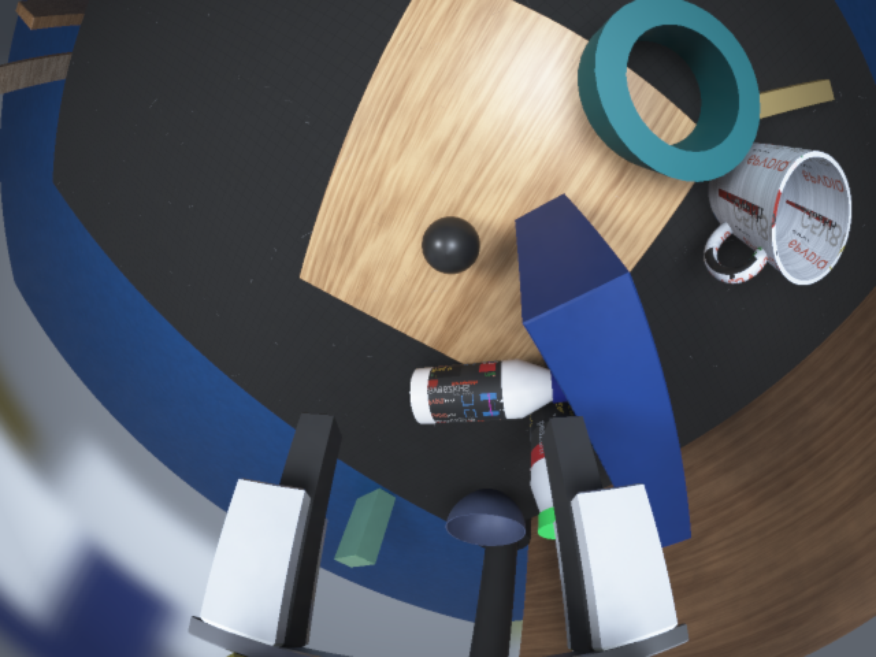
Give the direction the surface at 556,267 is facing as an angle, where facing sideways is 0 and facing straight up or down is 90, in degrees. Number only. 0
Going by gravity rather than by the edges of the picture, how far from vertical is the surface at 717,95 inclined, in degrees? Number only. 0
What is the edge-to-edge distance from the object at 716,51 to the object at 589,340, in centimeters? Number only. 4.6
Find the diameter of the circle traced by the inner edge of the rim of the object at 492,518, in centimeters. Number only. 9.9
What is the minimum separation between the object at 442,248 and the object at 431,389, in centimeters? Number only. 8.3
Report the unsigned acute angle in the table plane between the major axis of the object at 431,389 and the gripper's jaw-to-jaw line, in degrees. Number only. 15
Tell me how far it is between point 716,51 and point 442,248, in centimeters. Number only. 21.8
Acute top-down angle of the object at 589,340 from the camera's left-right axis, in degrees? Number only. 55
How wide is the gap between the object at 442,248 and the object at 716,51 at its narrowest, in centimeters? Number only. 10.6
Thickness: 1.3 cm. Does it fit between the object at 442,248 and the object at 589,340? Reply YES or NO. YES
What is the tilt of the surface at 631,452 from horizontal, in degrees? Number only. 0
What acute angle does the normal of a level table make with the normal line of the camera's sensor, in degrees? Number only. 34
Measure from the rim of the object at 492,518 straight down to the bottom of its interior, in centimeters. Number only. 4.9
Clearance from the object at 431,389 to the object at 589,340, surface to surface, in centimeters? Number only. 1.8
